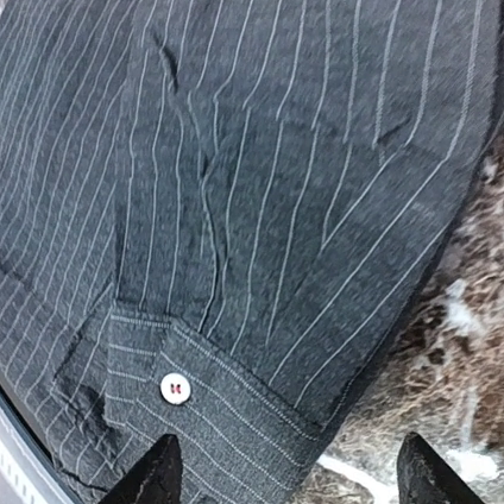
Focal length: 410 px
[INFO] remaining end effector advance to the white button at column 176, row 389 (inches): 2.0
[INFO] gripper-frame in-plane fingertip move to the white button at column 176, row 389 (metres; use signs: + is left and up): 0.045, -0.029
